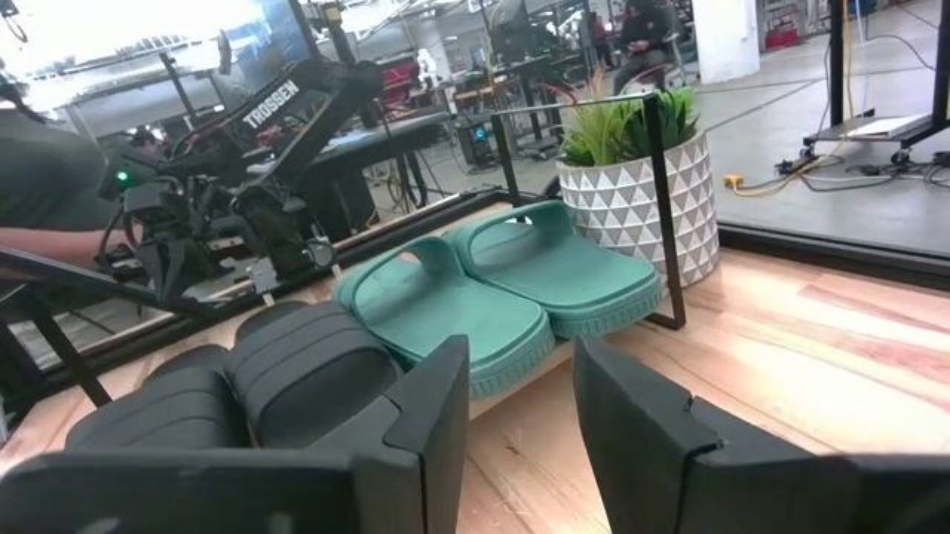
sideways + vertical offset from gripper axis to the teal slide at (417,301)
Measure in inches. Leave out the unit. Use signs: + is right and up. -2, -4
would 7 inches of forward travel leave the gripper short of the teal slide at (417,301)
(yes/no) yes
